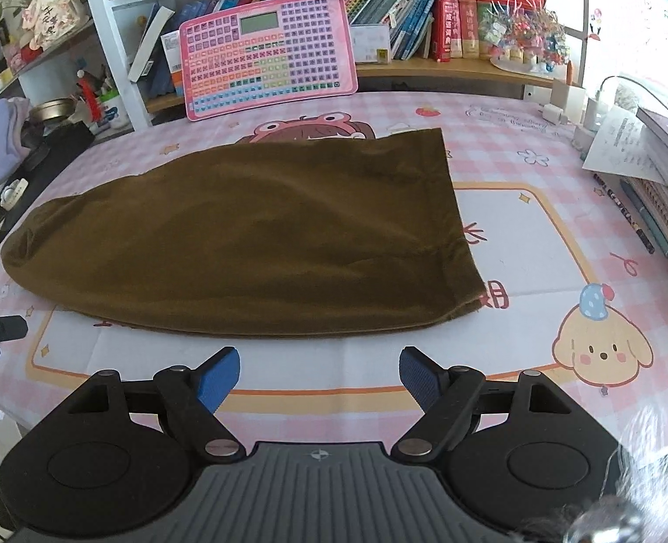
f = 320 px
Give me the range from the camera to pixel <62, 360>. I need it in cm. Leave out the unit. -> 19.8
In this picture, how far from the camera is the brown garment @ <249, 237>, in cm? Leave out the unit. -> 24.5
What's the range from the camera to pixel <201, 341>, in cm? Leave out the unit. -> 20.5
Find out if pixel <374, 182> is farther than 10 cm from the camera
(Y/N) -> Y
